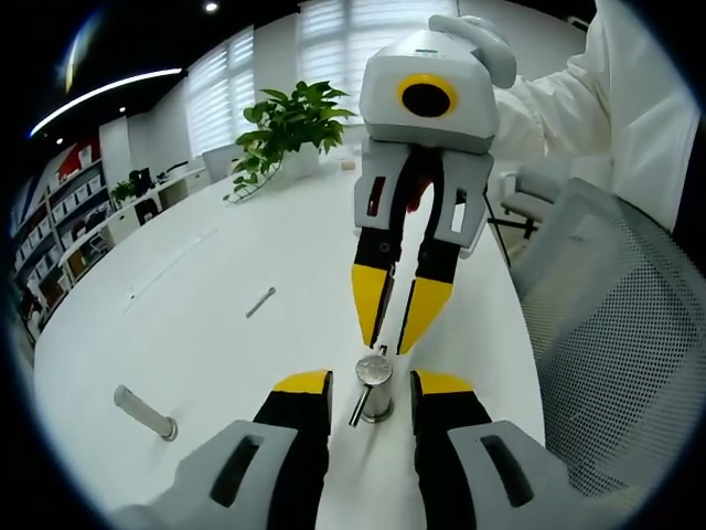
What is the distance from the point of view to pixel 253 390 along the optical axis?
0.534 ft

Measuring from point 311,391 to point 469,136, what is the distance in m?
0.146

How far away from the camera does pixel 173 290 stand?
10.68 inches

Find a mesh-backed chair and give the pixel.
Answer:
(618, 332)

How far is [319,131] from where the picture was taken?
2.133 ft

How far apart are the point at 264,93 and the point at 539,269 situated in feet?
10.066

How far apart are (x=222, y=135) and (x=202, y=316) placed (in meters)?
3.496

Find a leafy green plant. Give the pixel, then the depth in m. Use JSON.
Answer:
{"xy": [289, 123], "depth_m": 0.596}

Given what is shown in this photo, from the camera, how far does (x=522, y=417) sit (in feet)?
0.421

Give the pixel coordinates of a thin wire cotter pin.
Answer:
(355, 414)

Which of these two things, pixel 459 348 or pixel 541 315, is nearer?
pixel 459 348

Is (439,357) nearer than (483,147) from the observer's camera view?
No

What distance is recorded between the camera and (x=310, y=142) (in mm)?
656

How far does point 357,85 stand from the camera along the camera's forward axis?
70.11 inches

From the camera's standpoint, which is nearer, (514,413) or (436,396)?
(436,396)

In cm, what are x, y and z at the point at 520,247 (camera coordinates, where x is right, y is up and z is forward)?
(130.8, 19.1, 170.3)

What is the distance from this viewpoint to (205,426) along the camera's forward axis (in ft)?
0.413

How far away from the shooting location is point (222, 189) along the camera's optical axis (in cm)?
81.7

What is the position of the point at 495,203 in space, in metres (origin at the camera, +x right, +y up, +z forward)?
(1.305, 0.678, 2.068)

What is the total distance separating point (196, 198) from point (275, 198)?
514 millimetres
